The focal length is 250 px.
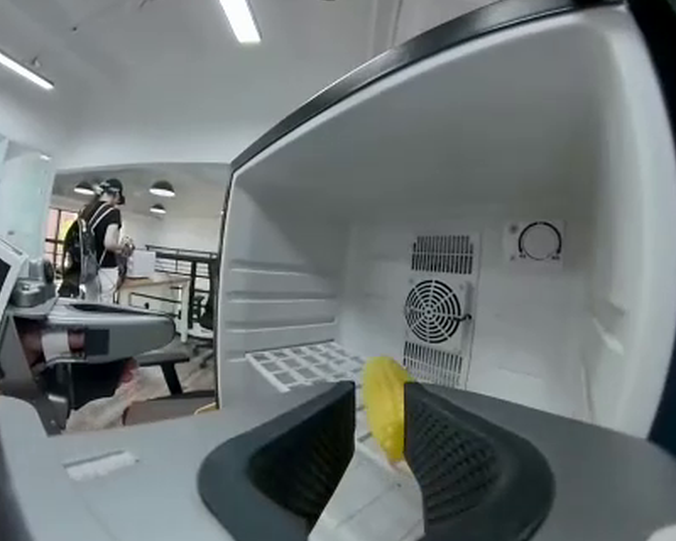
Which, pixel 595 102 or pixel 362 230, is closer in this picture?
pixel 595 102

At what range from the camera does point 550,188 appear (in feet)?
0.553

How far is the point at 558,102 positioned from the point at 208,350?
3.124 meters

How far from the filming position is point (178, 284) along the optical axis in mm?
2723

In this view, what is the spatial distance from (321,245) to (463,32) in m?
0.344

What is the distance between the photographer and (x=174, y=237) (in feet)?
13.859

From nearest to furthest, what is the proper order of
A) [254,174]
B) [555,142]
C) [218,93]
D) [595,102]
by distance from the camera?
[595,102]
[555,142]
[254,174]
[218,93]

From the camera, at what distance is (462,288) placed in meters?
0.273

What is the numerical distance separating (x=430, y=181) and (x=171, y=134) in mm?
3851

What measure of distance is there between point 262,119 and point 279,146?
10.872 feet

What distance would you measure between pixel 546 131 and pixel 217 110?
12.208ft

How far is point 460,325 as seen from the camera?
10.82 inches

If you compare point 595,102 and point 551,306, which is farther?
point 551,306

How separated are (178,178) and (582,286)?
524.3 centimetres

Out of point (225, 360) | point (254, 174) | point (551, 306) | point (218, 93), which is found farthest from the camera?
point (218, 93)

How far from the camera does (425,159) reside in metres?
0.183

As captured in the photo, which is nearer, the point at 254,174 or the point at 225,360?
the point at 254,174

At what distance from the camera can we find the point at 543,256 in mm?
209

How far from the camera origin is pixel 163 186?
402.0cm

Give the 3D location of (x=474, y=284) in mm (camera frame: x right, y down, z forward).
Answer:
(158, 18, 270)

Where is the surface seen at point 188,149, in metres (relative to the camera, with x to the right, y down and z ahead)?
(-1.953, -1.498, 2.898)

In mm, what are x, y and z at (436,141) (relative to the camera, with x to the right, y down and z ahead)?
(66, -89, 152)

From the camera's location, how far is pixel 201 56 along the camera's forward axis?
95.10 inches
